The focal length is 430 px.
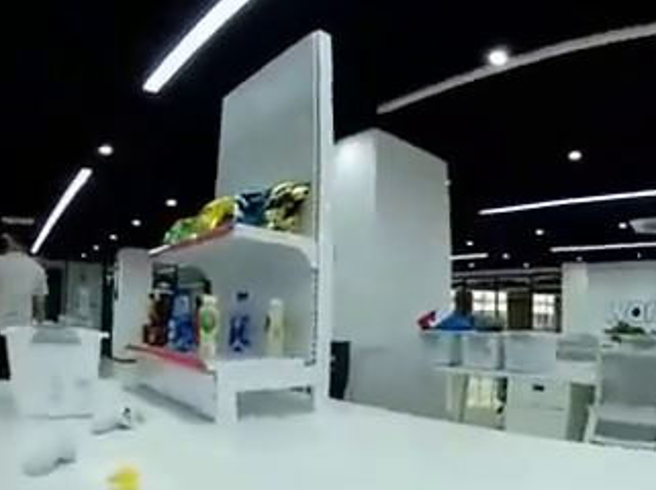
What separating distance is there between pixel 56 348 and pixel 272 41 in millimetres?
2528

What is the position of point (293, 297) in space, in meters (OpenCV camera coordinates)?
(-0.110, 0.166, 1.363)

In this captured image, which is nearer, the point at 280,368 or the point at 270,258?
the point at 280,368

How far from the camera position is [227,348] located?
1.458 m

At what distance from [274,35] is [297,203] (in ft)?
6.132

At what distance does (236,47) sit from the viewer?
109.92 inches

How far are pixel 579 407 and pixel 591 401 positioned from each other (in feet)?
0.335

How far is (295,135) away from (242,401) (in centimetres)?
94.0

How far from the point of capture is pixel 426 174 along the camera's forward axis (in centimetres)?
377.0

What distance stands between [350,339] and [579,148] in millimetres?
3093

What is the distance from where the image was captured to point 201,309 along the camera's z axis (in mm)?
1171

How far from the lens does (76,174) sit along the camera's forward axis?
13.935 feet

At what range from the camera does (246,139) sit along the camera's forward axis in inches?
69.40

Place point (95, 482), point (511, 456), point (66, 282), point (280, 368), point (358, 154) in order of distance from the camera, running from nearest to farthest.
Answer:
point (95, 482)
point (511, 456)
point (280, 368)
point (358, 154)
point (66, 282)

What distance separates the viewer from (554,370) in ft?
7.783

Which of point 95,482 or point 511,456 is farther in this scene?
point 511,456

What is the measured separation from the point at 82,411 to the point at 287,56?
146.1 cm

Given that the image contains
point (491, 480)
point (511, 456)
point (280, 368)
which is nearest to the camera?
point (491, 480)

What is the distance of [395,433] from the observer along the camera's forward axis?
0.996 metres

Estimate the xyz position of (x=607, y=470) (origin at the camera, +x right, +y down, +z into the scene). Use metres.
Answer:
(0.574, 0.405, 0.629)

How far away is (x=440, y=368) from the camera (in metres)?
2.704

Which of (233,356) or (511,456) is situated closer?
(511,456)

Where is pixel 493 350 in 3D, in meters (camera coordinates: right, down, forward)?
(1.042, 0.614, 2.479)
